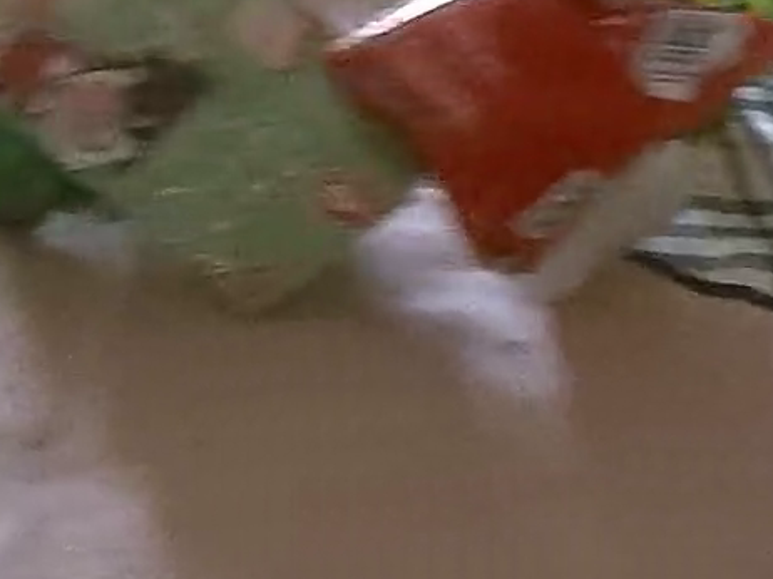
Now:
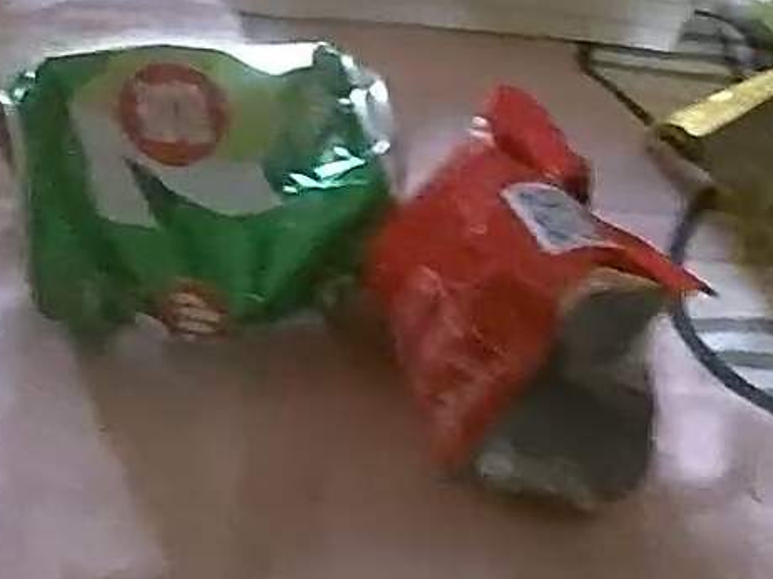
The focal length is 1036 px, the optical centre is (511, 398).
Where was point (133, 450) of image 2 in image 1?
[21, 312]
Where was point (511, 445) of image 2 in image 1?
moved
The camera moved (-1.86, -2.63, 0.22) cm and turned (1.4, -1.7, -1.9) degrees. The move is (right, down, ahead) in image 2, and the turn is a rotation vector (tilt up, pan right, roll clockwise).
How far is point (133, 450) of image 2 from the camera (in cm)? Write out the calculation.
Match in image 1: (21, 312)
Lens distortion: too large to triangulate
Estimated depth: about 19.5 cm
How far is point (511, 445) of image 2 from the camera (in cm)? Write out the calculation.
Match in image 1: it moved, so can't triangulate
Estimated depth: about 18.6 cm
